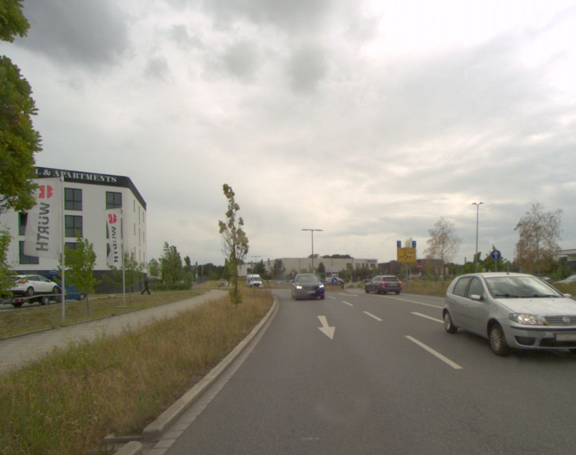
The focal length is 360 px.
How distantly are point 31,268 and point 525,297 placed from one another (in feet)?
162

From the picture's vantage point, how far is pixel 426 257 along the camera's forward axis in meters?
41.1

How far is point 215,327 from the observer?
11085 mm

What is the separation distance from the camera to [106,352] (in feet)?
23.3

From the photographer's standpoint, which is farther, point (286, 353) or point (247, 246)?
point (247, 246)

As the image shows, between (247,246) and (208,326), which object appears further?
(247,246)

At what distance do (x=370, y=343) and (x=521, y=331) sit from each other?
11.4 ft

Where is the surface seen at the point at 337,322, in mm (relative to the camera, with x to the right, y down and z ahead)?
(1724, 3219, 11792)

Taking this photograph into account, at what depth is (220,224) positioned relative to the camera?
1579cm

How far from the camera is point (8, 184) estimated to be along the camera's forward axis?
12.1ft

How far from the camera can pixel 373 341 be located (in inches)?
327

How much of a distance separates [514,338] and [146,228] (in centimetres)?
6256

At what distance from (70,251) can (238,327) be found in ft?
48.9

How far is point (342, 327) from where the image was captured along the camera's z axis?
10.6m

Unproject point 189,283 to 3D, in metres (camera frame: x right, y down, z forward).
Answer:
(-12.98, 7.73, 49.87)

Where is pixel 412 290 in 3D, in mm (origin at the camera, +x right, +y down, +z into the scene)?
(10573, 5300, 28934)

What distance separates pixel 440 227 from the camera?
40093 mm

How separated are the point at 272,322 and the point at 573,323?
930 centimetres

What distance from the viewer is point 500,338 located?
5.47 meters

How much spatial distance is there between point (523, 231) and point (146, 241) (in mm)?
54284

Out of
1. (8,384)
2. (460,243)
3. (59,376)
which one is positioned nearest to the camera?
(8,384)

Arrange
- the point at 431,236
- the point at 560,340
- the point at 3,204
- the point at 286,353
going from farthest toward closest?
the point at 431,236
the point at 286,353
the point at 560,340
the point at 3,204

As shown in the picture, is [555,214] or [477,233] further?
[477,233]
